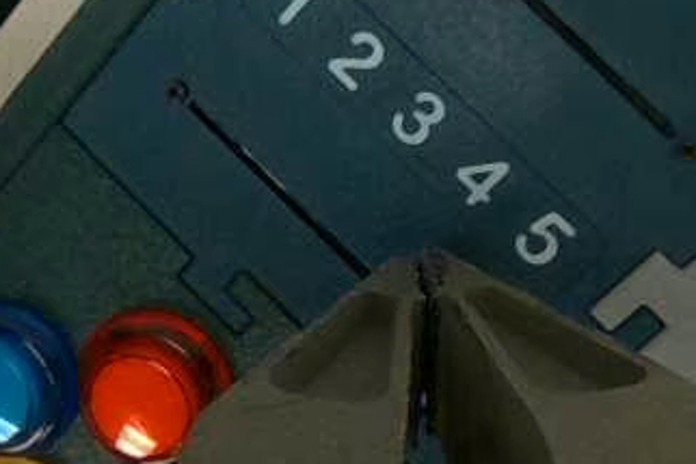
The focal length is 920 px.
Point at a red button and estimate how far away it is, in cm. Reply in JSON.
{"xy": [152, 361], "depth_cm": 17.1}
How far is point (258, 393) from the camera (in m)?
0.087
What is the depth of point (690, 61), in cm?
15.0
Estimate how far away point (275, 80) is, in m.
0.165
